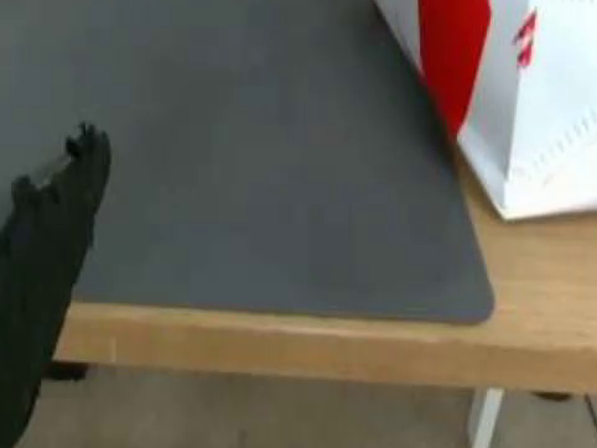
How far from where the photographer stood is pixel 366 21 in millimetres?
514

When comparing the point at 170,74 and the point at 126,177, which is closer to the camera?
the point at 126,177

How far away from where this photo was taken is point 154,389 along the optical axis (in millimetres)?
1388

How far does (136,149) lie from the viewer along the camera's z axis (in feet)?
1.196

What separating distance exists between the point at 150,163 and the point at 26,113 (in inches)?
3.84

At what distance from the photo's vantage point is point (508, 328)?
0.931ft

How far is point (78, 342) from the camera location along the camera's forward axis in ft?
0.923

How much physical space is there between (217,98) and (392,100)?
12.1 centimetres

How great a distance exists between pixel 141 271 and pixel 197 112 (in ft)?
0.407

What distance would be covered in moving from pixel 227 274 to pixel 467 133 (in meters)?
0.144

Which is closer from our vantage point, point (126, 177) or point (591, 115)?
point (591, 115)

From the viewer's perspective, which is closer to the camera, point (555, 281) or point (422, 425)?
point (555, 281)

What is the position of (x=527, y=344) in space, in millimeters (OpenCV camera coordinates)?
(104, 41, 278)

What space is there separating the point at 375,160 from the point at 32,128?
21.4 centimetres

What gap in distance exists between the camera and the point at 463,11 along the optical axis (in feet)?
1.015

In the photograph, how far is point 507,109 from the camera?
0.994ft

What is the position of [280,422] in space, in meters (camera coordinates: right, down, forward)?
(-0.039, 0.324, 1.359)

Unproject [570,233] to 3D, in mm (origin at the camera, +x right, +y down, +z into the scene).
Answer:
(150, 4, 331)

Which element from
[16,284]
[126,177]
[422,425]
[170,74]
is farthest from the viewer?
[422,425]

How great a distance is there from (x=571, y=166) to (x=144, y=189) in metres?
0.231

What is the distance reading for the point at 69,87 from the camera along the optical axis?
0.412 m

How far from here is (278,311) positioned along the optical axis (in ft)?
0.930

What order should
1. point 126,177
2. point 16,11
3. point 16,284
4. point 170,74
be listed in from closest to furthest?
point 16,284 < point 126,177 < point 170,74 < point 16,11
